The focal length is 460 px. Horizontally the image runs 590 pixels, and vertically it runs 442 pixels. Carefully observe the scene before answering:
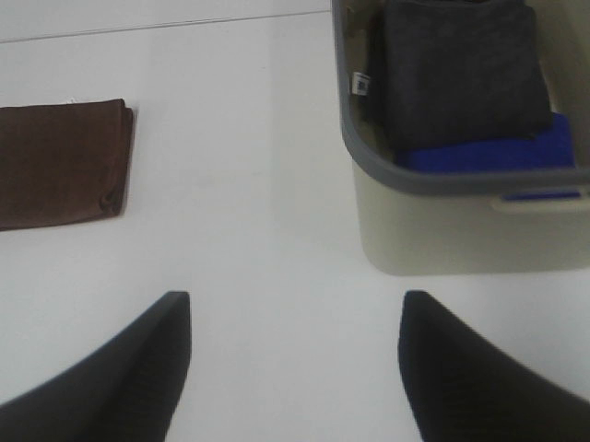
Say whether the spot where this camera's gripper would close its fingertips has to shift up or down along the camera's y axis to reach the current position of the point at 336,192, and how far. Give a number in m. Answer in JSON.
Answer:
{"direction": "up", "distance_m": 0.044}

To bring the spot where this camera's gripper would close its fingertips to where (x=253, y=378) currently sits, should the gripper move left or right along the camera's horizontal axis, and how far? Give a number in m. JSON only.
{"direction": "left", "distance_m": 0.037}

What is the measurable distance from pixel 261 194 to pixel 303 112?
117mm

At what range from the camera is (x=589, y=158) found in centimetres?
44.8

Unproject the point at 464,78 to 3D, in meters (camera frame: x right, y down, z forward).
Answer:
(0.173, -0.129, 0.475)

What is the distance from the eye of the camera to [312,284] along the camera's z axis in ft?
1.451

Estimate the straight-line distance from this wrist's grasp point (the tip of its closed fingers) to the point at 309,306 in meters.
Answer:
0.319

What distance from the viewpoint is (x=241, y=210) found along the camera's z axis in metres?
0.486

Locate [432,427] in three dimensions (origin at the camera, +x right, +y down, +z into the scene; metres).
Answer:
(0.029, 0.048, 0.100)

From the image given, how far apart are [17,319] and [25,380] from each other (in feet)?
0.201

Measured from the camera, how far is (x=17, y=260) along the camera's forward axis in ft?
1.577

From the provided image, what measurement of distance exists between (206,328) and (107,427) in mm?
379

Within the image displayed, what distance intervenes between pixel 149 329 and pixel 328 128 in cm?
45.3

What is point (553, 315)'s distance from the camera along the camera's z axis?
409mm

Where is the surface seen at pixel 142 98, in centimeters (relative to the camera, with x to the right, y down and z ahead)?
(-18.9, -13.3, 57.5)

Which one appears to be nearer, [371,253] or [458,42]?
[371,253]

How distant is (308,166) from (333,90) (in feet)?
0.362

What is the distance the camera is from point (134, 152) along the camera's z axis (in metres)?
0.534

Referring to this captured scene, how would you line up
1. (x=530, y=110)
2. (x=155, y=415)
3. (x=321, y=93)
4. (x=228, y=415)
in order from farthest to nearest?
(x=321, y=93) → (x=530, y=110) → (x=228, y=415) → (x=155, y=415)

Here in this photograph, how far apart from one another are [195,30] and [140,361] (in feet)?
1.988

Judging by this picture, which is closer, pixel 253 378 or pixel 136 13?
pixel 253 378

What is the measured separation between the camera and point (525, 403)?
0.071m

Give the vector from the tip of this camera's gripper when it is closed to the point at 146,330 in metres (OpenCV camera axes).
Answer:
(-0.030, -0.006, -0.027)

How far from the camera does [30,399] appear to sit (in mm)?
70

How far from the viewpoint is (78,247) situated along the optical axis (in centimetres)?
48.2

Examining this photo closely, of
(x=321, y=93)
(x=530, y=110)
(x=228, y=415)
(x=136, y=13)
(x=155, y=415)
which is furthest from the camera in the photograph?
(x=136, y=13)

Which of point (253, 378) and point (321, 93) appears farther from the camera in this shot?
point (321, 93)
